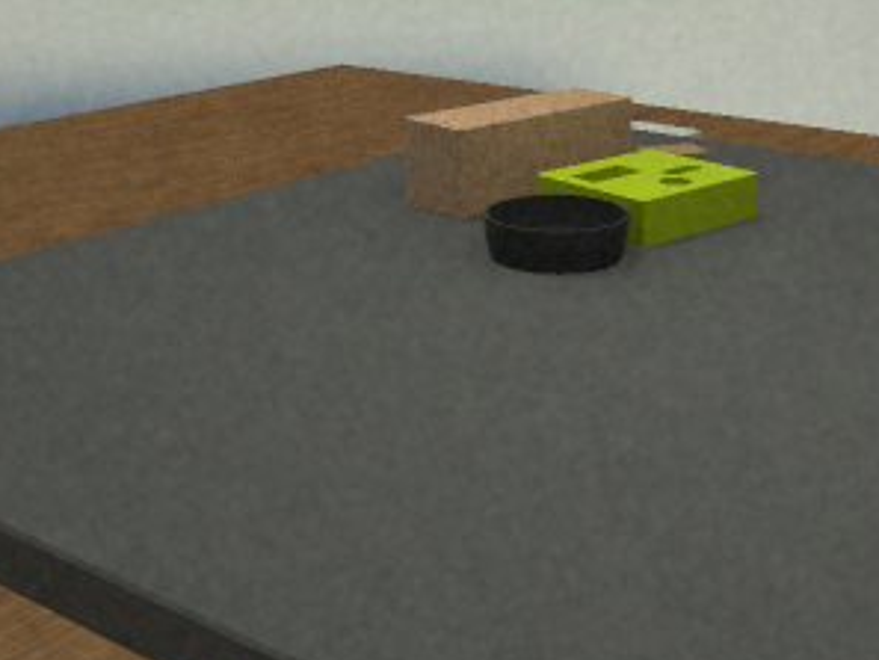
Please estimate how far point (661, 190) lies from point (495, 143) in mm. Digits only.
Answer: 128
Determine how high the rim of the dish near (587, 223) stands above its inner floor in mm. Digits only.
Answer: 21
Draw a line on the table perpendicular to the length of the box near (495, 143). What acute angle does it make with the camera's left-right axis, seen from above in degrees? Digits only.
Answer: 49
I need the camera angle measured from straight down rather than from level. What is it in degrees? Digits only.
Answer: 70
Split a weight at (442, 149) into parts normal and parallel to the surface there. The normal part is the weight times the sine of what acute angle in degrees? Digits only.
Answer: 0
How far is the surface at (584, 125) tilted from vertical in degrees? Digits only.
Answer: 1
